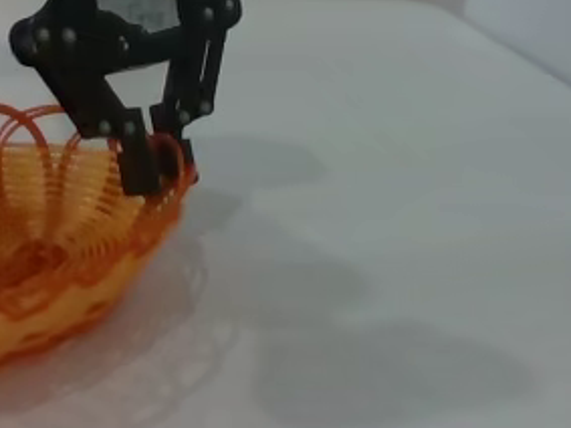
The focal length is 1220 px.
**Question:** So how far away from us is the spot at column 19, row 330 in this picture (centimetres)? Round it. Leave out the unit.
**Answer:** 38

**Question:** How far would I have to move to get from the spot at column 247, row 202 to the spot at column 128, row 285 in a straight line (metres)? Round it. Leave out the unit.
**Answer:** 0.12

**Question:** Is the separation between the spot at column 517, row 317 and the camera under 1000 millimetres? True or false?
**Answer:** true

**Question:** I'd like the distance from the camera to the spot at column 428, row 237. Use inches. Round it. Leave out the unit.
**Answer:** 21

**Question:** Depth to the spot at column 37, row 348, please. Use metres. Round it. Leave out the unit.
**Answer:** 0.41

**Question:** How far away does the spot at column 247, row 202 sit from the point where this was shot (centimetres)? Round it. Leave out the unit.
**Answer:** 54

